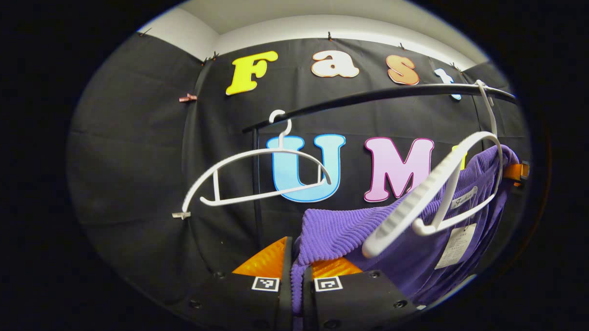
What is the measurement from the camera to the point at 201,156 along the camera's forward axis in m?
0.715

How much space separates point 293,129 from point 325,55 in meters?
0.523

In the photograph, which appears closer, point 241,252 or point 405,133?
point 405,133

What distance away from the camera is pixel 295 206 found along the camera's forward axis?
60.9 centimetres

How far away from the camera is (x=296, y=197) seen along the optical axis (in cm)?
60.7

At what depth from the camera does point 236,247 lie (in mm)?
656

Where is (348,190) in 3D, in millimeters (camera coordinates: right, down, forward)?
(208, 110, 564)

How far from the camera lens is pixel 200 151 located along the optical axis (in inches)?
28.26

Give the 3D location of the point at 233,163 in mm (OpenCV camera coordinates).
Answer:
(-279, -13, 673)

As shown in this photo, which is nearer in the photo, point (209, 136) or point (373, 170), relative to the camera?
point (373, 170)

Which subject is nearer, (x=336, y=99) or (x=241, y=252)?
(x=336, y=99)

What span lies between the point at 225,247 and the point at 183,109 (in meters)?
0.930

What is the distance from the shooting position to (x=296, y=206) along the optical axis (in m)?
0.608

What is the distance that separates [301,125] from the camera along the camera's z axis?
608 mm

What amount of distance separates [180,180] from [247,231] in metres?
0.472

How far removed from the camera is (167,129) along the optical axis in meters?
0.603

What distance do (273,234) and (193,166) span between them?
566 millimetres
